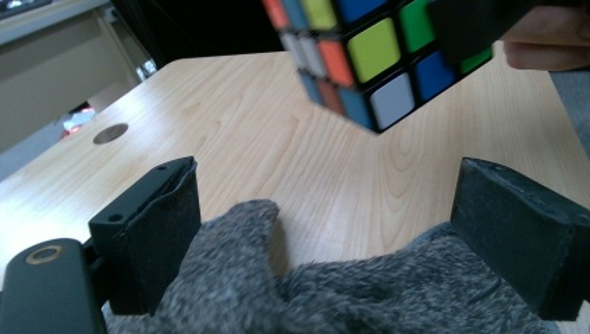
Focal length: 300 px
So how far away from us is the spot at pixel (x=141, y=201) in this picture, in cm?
7.2 centimeters

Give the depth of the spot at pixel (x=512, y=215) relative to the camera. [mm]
75 millimeters

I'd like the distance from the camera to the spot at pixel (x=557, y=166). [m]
0.222 meters

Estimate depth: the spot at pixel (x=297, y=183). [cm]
26.6 centimeters

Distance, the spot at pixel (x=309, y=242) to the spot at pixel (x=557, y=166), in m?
0.192 meters

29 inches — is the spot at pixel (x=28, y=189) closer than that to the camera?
yes

